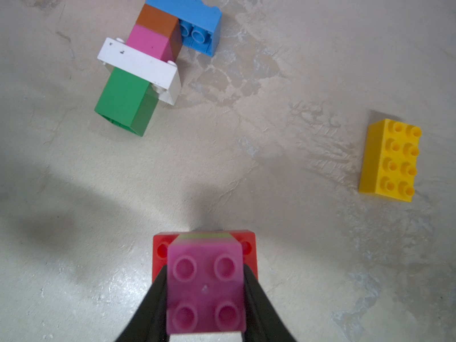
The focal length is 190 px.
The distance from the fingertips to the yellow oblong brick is eighteen centimetres.
